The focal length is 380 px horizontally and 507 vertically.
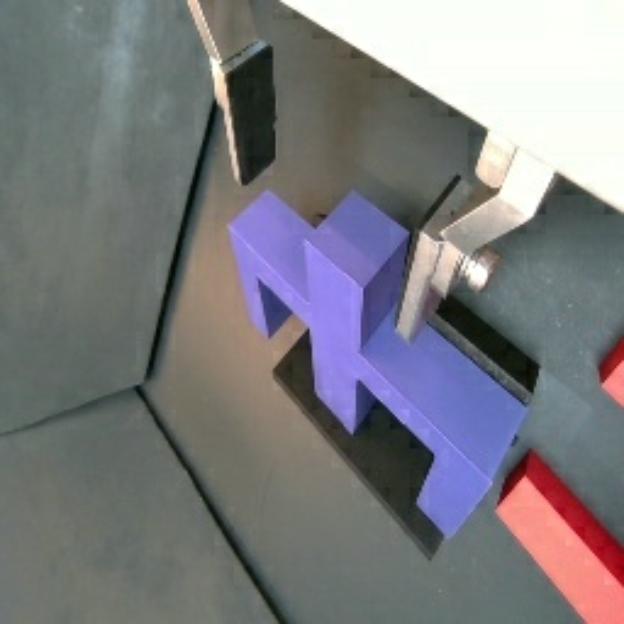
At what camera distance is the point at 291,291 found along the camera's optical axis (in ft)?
0.616

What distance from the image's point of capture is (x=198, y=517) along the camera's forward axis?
0.337 meters

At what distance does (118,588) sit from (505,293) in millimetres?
344

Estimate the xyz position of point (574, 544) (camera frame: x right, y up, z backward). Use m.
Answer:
(0.116, -0.075, -0.162)

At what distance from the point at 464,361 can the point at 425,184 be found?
9.0 centimetres

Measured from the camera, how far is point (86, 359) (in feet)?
1.198

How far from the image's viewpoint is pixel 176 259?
353mm

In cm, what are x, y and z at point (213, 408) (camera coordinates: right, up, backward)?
(-8.1, -6.4, -33.6)

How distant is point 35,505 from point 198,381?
0.603 feet

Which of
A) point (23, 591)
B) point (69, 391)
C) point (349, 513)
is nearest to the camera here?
point (349, 513)

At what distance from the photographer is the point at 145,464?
1.190 ft

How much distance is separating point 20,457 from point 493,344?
43.7 cm

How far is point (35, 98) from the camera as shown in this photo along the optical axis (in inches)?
11.35

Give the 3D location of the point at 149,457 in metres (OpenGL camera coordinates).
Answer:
(-0.150, -0.106, -0.365)

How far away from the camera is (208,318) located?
1.086 feet

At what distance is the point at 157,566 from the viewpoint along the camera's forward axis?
12.75 inches

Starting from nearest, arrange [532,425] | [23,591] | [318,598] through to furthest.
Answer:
1. [532,425]
2. [318,598]
3. [23,591]

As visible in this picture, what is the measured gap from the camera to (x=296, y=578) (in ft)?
0.965

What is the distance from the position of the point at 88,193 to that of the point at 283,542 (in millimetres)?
266

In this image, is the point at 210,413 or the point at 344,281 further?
the point at 210,413

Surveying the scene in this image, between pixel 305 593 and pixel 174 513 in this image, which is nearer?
pixel 305 593

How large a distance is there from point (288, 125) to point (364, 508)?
0.673 feet

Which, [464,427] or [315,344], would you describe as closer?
[464,427]
